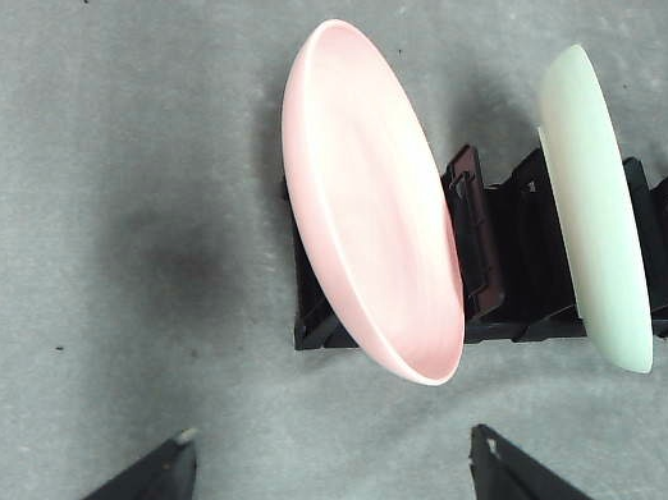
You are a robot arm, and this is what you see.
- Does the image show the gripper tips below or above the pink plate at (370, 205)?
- below
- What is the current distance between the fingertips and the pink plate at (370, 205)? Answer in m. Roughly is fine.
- 0.23 m
